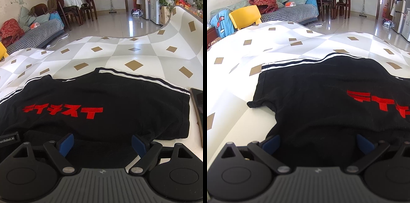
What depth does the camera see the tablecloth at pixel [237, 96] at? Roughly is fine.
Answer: ~23 centimeters
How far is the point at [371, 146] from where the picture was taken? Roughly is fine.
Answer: ~9 centimeters
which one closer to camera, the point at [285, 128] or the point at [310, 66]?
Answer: The point at [285, 128]
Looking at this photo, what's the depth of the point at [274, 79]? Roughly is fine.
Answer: ~23 centimeters
